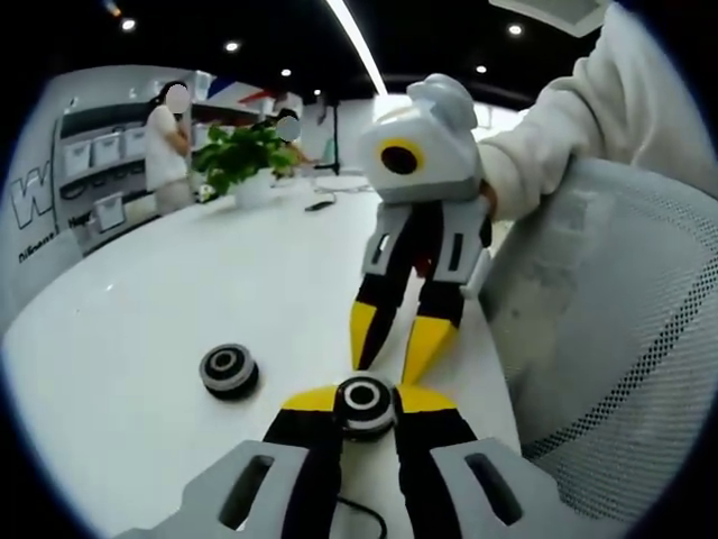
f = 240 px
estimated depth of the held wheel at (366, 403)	11.6 cm
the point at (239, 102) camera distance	261.2 cm
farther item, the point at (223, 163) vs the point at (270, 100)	the point at (270, 100)
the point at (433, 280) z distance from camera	13.6 cm
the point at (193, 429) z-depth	9.8 cm
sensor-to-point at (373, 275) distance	16.7 cm
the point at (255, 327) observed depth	19.6 cm
